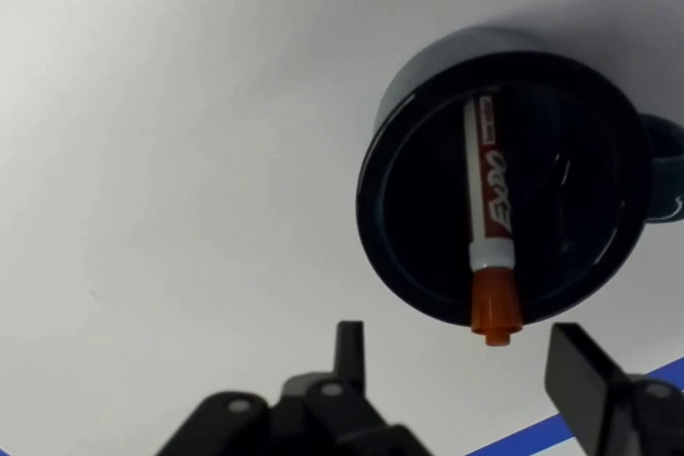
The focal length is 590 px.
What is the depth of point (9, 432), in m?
0.418
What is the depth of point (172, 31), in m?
0.269
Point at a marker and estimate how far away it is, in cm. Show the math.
Pixel: (496, 318)
Opposite edges: (470, 221), (511, 219)
Span in the image = sqrt((511 - 470)^2 + (221 - 219)^2) = 41 px
Physical span: about 1.5 cm
Depth = focal length * physical span / span in the image = 590 * 1.5 / 41 = 21.6 cm
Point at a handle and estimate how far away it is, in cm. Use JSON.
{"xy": [678, 154], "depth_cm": 22.4}
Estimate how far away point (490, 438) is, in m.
0.386
